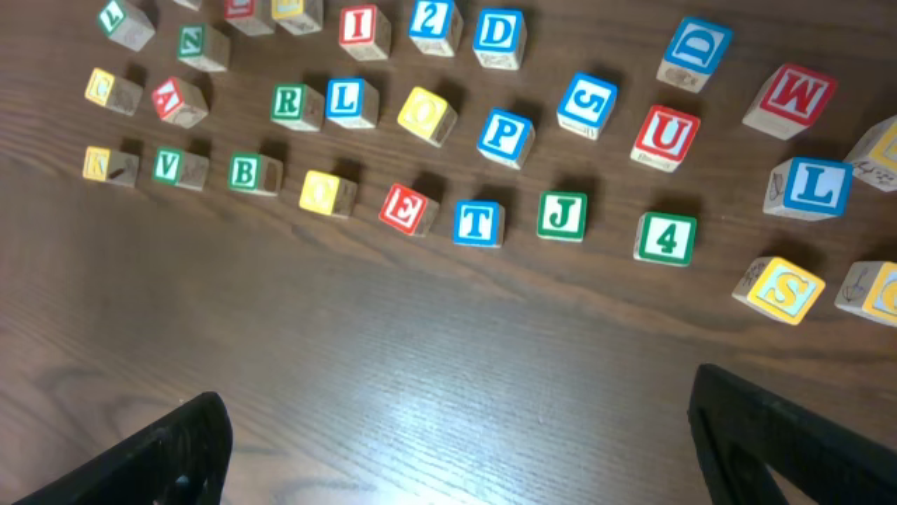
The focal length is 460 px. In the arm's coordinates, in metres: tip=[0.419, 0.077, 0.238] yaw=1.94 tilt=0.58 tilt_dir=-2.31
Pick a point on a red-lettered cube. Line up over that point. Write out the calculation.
Red-lettered cube: pixel (665, 139)
Going straight down, the gripper lands at: (539, 326)
Gap right in the image: about 0.082 m
Gap up in the image: about 0.121 m
Image right, in the arm's axes = (cos(yaw), sin(yaw)) = (cos(1.94), sin(1.94)) = (-0.361, 0.933)
Image up, in the arm's axes = (-sin(yaw), cos(yaw)) = (-0.933, -0.361)
Move = gap right * image right + gap up * image up = 0.082 * (-0.361, 0.933) + 0.121 * (-0.933, -0.361) = (-0.142, 0.033) m
New position = tip + move = (0.419, 0.077) + (-0.142, 0.033) = (0.277, 0.110) m
Distance to move = sqrt((-0.142)^2 + 0.033^2) = 0.146 m
Lined up before the move (within 0.02 m)? 0.146 >= 0.02, so no
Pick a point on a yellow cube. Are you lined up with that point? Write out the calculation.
Yellow cube: pixel (328, 191)
Going straight down, the gripper lands at: (539, 326)
Gap right in the image: about -0.154 m
Gap up in the image: about 0.100 m
Image right, in the arm's axes = (cos(yaw), sin(yaw)) = (cos(1.94), sin(1.94)) = (-0.361, 0.933)
Image up, in the arm's axes = (-sin(yaw), cos(yaw)) = (-0.933, -0.361)
Move = gap right * image right + gap up * image up = -0.154 * (-0.361, 0.933) + 0.100 * (-0.933, -0.361) = (-0.038, -0.180) m
New position = tip + move = (0.419, 0.077) + (-0.038, -0.180) = (0.381, -0.103) m
Distance to move = sqrt((-0.038)^2 + (-0.180)^2) = 0.184 m
Lined up (within 0.02 m)? 0.184 >= 0.02, so no
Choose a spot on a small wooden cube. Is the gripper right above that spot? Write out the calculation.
Small wooden cube: pixel (779, 289)
Going straight down, the gripper lands at: (539, 326)
Gap right in the image: about 0.141 m
Gap up in the image: about 0.028 m
Image right, in the arm's axes = (cos(yaw), sin(yaw)) = (cos(1.94), sin(1.94)) = (-0.361, 0.933)
Image up, in the arm's axes = (-sin(yaw), cos(yaw)) = (-0.933, -0.361)
Move = gap right * image right + gap up * image up = 0.141 * (-0.361, 0.933) + 0.028 * (-0.933, -0.361) = (-0.077, 0.121) m
New position = tip + move = (0.419, 0.077) + (-0.077, 0.121) = (0.342, 0.198) m
Distance to move = sqrt((-0.077)^2 + 0.121^2) = 0.143 m
Lined up (within 0.02 m)? 0.143 >= 0.02, so no
